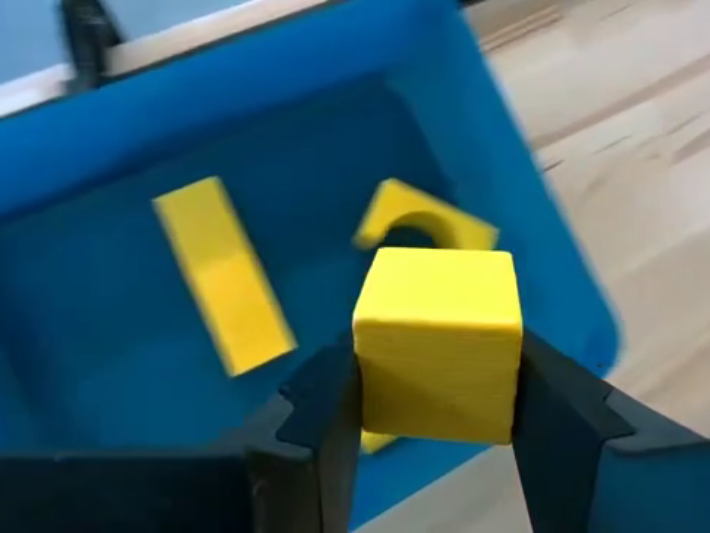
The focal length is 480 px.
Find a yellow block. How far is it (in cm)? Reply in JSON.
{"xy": [437, 326], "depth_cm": 8.5}
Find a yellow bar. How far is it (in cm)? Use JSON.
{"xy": [215, 274], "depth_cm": 22.1}
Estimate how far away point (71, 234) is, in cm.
22.6
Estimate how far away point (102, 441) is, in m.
0.219
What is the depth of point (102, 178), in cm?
22.7
